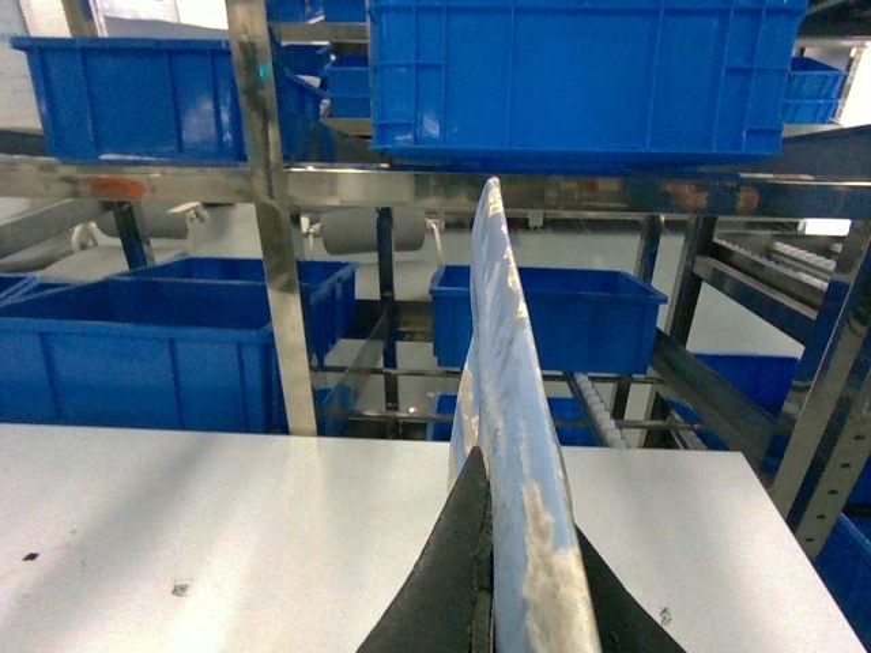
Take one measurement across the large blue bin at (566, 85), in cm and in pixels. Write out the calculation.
Physical span ≈ 39.0 cm
Edges: (373, 85), (784, 85)
Apparent span = 784 - 373 = 411 px
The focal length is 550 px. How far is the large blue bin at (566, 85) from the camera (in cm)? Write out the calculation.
Distance from the camera = focal length * physical span / apparent span = 550 * 39.0 / 411 = 52.2 cm
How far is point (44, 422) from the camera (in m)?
0.805
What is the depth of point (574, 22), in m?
0.500
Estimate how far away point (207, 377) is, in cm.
76.1
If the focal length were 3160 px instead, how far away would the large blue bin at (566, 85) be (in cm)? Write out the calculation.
Distance from the camera = focal length * physical span / apparent span = 3160 * 39.0 / 411 = 299.9 cm
